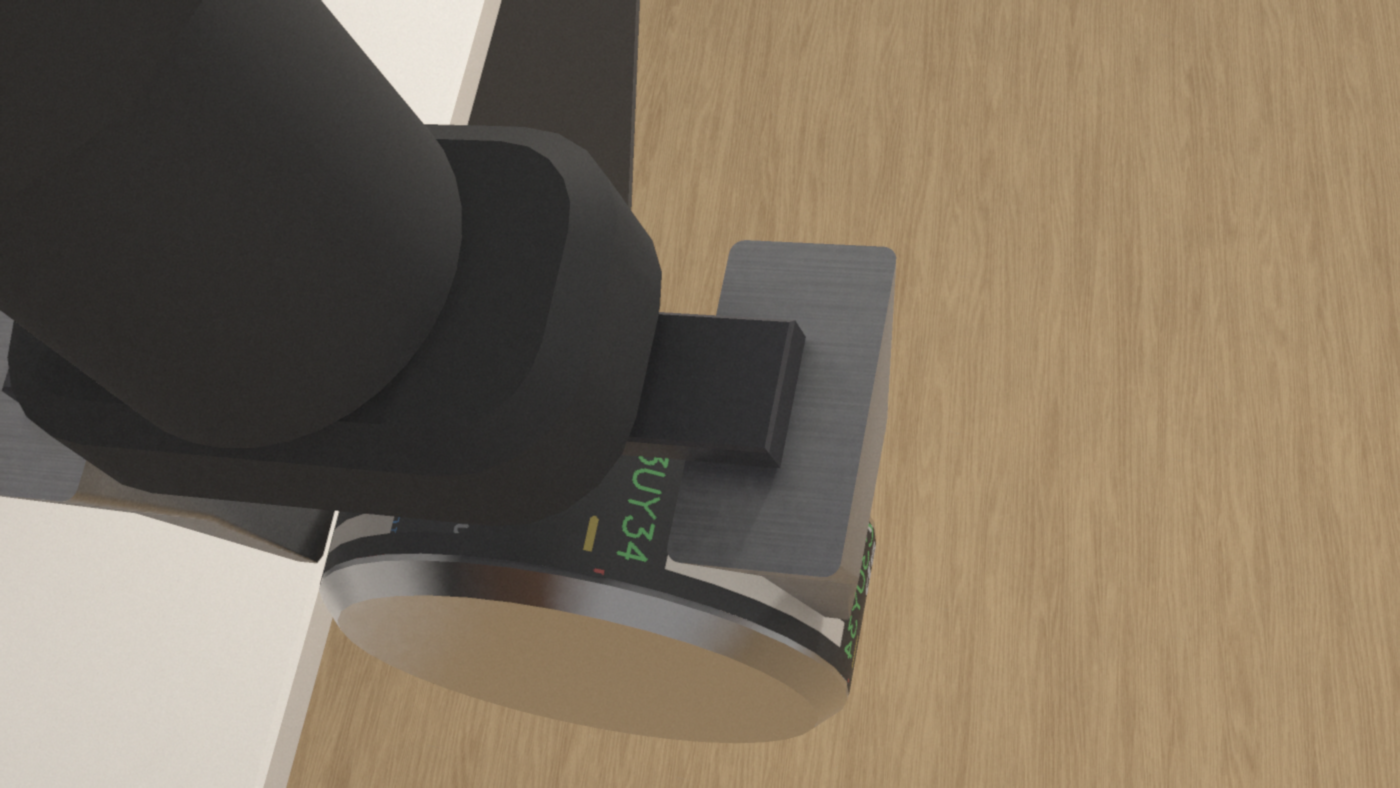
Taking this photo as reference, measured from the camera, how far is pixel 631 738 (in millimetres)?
1521

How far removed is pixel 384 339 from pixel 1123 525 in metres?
1.440

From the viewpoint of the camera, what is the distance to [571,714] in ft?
1.317

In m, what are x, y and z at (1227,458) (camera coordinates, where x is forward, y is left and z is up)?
(1.705, -0.381, -0.047)

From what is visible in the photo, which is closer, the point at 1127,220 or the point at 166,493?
the point at 166,493

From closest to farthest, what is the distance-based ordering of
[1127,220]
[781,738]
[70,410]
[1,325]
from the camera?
[70,410] → [1,325] → [781,738] → [1127,220]

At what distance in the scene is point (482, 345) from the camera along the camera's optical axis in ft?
0.880

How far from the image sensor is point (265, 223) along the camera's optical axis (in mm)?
236

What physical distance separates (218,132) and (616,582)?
0.125 metres

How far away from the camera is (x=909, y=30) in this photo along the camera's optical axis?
2007 mm

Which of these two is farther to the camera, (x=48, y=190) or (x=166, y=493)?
(x=166, y=493)

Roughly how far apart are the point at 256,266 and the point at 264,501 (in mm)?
61

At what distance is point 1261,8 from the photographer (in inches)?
80.75

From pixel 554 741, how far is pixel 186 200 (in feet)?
4.307

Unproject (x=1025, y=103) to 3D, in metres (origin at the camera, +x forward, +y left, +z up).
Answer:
(1.952, -0.269, 0.240)

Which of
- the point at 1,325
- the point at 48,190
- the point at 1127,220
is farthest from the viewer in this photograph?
the point at 1127,220

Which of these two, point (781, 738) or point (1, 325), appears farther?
point (781, 738)

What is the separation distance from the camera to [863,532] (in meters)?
0.309

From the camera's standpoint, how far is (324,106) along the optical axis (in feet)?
0.787

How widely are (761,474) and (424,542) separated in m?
0.074

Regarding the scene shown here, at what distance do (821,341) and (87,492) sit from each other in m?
0.103

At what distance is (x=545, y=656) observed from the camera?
0.364m

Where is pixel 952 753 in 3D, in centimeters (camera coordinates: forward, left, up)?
(152.5, -16.3, -23.2)
